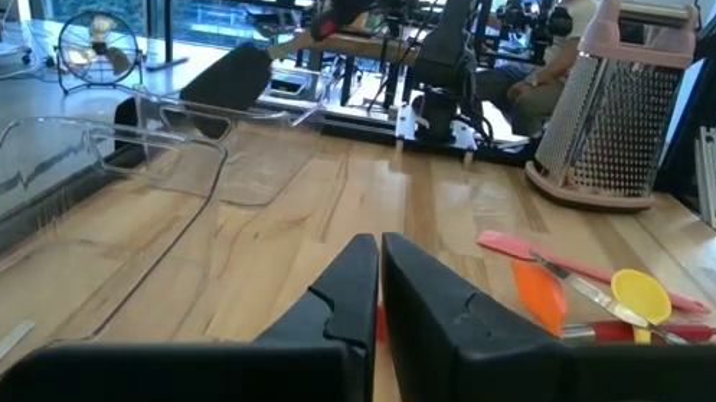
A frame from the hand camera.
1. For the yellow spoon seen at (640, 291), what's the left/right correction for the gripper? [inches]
Right 9.4 inches.
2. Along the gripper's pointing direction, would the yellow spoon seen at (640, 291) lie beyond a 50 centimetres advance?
No.
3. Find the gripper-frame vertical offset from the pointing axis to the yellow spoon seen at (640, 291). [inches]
Down 6.6 inches.
